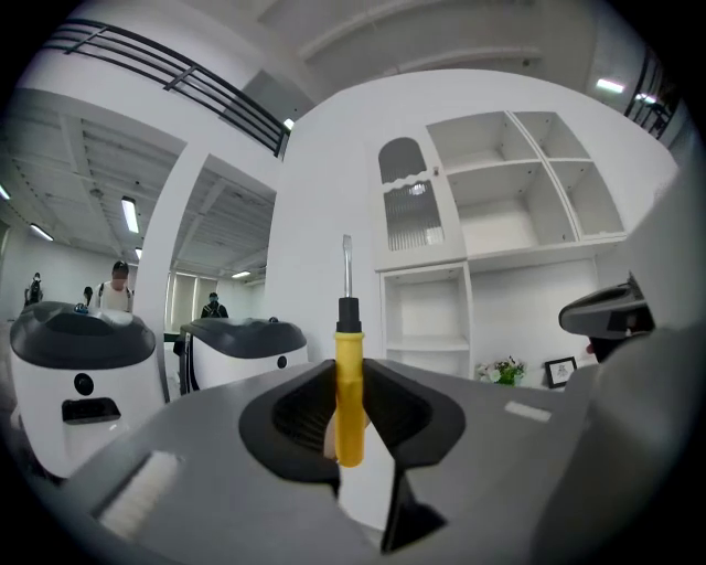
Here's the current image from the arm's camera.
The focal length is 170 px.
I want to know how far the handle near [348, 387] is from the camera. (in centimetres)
9.8
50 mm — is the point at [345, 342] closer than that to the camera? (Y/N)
N
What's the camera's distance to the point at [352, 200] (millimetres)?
1005
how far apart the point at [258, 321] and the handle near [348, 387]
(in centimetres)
67.7
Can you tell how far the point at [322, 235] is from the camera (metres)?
1.094
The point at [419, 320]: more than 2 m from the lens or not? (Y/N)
N
